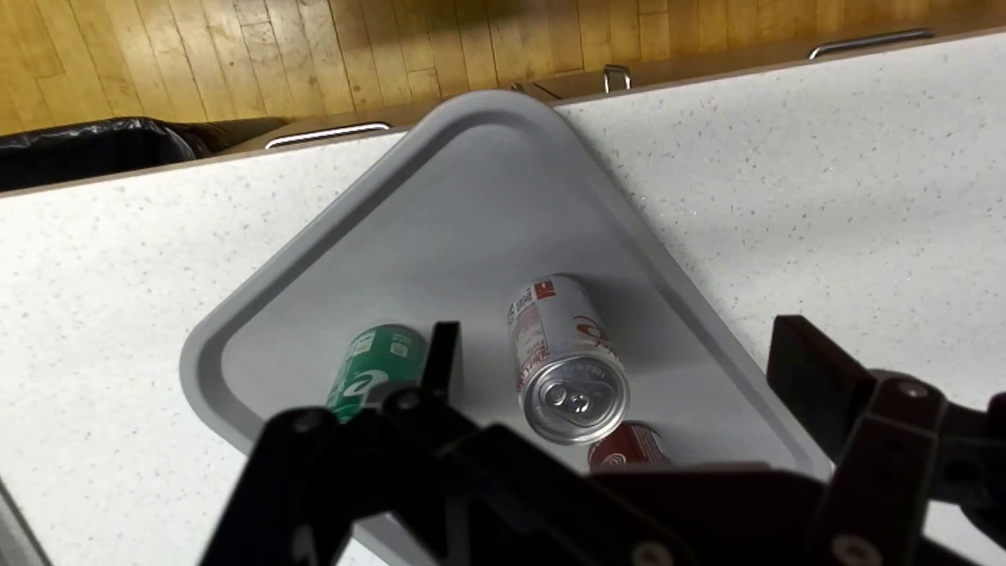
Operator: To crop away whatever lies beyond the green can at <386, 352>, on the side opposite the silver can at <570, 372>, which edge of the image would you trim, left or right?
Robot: Left.
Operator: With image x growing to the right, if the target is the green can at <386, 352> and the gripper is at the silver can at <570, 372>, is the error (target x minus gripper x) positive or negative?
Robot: Negative.
